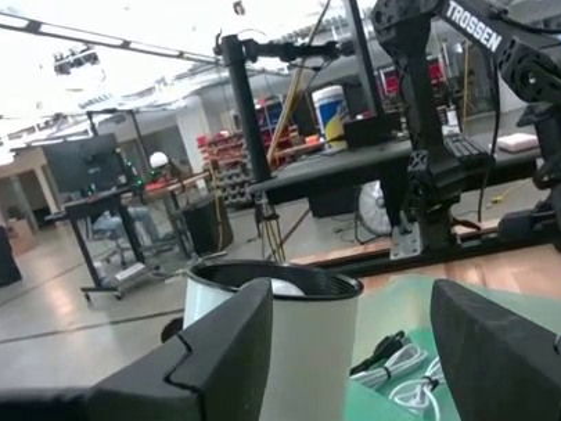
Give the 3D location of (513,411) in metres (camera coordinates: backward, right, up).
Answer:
(-0.068, 0.037, -0.032)

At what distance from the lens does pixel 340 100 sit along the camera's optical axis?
59.48 inches

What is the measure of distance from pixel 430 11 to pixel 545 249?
375 millimetres

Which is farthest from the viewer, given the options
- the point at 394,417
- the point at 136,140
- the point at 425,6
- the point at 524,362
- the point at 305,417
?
the point at 136,140

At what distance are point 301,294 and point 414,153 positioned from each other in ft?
1.475

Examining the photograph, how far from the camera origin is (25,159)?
5197mm

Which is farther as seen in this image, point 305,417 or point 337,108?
point 337,108

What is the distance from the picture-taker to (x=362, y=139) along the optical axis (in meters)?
1.266

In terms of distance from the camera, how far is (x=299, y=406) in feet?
0.785

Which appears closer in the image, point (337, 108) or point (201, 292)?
point (201, 292)

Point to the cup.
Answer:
[274, 348]

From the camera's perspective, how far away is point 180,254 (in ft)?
13.027

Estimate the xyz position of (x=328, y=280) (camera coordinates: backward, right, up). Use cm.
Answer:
(-29.5, 3.2, -4.6)

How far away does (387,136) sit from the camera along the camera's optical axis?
3.942 feet

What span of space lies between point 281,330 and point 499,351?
0.168m

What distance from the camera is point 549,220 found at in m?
0.624

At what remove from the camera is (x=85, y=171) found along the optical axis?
12.381ft

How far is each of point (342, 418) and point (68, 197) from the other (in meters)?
3.895
